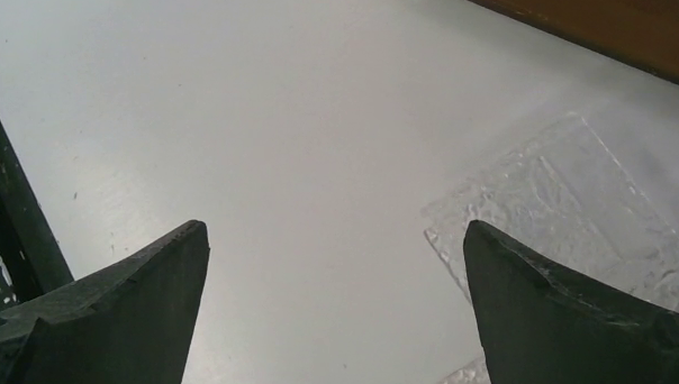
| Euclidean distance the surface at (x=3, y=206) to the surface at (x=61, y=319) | 36cm |
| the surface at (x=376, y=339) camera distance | 33cm |
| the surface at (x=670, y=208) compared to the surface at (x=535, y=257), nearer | the surface at (x=535, y=257) |
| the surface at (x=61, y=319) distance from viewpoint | 8cm |
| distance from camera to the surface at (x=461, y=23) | 35cm |
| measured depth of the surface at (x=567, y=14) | 32cm |
